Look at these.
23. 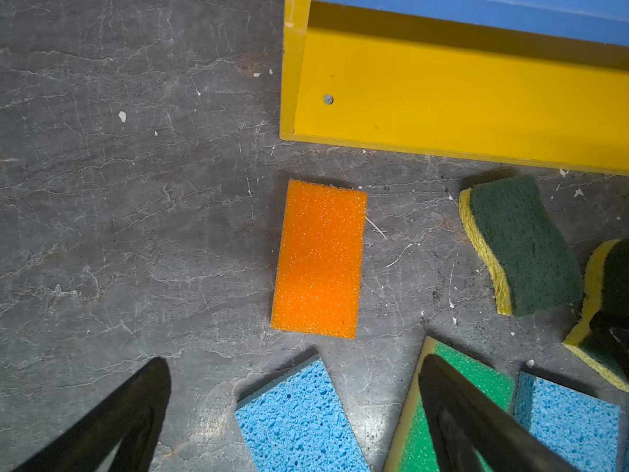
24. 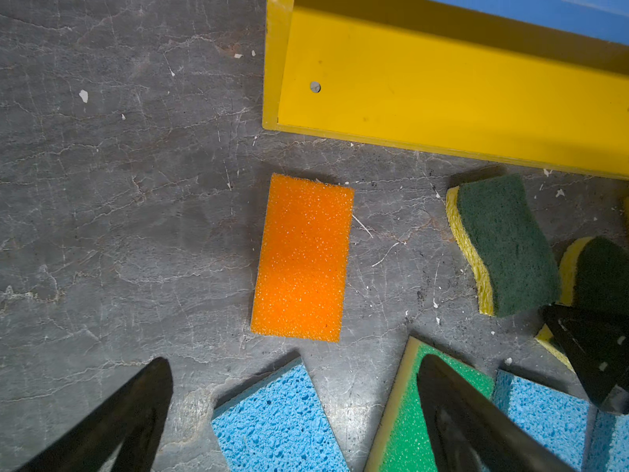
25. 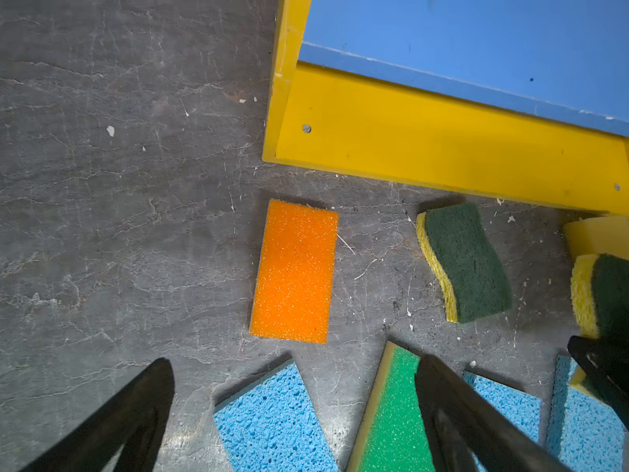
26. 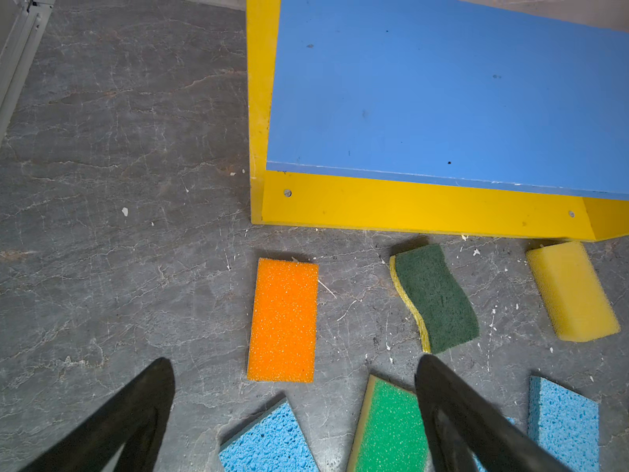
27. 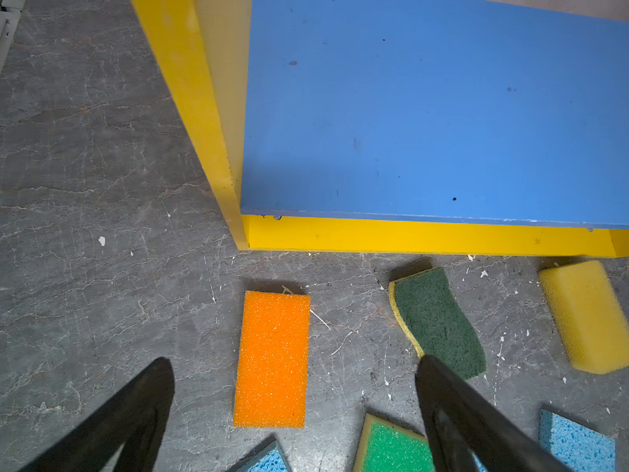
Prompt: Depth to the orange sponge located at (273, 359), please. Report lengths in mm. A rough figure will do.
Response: 262 mm, roughly.

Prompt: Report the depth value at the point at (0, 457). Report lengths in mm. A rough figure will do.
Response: It's about 220 mm away.

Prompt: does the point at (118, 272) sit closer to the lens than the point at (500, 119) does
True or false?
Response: False

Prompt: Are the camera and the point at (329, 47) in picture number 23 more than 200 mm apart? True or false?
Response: True

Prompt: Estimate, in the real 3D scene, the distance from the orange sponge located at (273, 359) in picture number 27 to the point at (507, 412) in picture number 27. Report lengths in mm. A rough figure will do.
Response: ~272 mm

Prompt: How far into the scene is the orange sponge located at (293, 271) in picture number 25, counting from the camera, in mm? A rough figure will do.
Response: I'd estimate 239 mm.

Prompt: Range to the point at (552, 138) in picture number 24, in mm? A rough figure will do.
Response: Roughly 278 mm from the viewpoint.

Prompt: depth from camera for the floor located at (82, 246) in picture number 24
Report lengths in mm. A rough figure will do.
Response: Roughly 191 mm from the viewpoint.

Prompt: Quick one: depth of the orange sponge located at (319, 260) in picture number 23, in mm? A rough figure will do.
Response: Its depth is about 217 mm.

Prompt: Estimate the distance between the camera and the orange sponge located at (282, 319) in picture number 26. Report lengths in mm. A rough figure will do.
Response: Maybe 282 mm.

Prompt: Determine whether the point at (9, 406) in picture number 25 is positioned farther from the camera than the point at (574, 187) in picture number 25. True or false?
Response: False

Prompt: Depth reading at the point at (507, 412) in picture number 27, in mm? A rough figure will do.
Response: Depth: 319 mm.

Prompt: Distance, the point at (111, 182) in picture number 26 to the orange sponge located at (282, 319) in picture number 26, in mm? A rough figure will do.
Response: approx 252 mm

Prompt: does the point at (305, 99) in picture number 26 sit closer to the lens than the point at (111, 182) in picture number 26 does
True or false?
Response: True

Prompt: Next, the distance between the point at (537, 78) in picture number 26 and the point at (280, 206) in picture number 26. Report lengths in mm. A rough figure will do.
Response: ~289 mm

